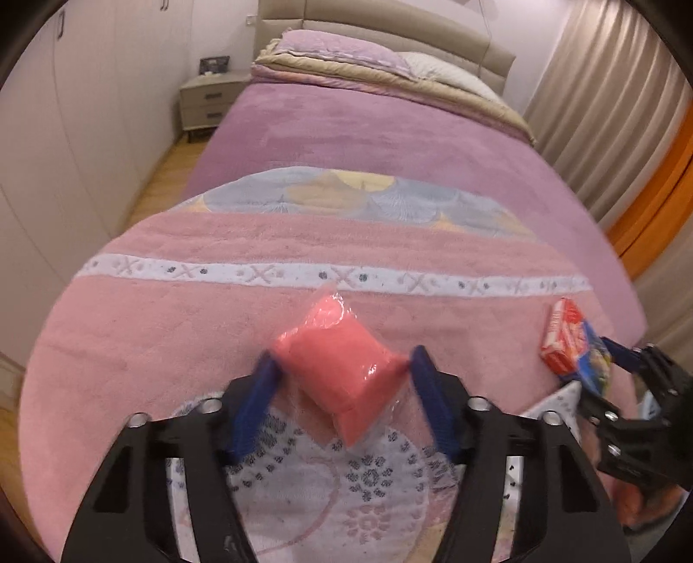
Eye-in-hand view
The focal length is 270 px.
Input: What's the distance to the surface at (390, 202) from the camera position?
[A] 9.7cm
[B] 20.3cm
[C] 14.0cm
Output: [B] 20.3cm
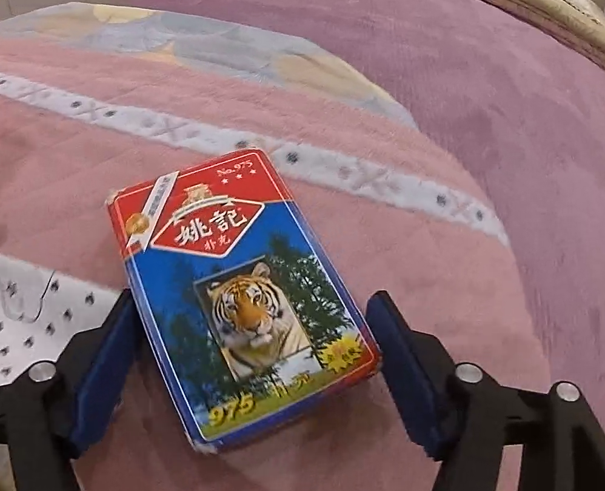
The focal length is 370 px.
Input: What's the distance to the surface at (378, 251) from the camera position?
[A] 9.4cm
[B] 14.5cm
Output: [B] 14.5cm
